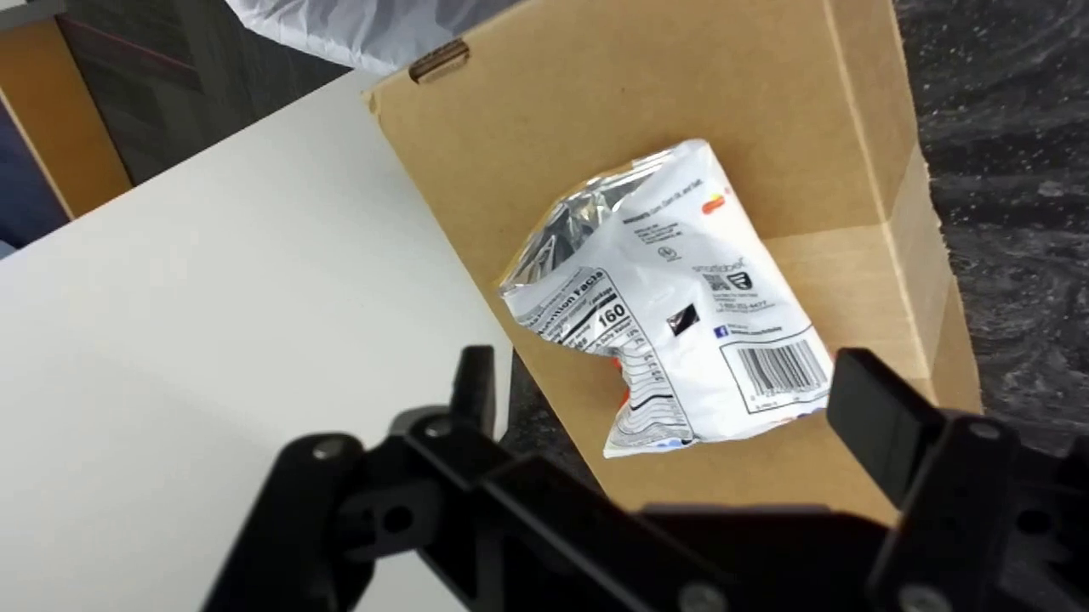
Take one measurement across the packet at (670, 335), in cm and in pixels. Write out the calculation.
Actual span ≈ 13.7 cm
Edges: (583, 184), (731, 439)
Apparent span = √((731 - 583)² + (439 - 184)²) = 295 px
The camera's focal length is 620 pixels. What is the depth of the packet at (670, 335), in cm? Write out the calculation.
Distance from the camera = focal length · actual span / apparent span = 620 · 13.7 / 295 = 28.8 cm
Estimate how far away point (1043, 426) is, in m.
0.34
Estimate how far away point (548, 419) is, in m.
0.56
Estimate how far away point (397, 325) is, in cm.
68.4
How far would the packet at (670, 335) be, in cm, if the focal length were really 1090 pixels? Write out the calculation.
Distance from the camera = focal length · actual span / apparent span = 1090 · 13.7 / 295 = 50.6 cm
